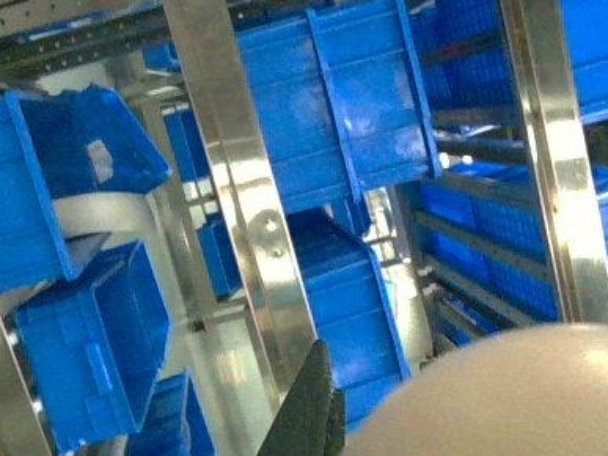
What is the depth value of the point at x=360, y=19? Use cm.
111.4cm

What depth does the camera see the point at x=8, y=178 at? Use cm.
114.7cm

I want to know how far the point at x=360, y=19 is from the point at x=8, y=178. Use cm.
69.5cm

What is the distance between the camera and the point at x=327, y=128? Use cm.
113.8cm

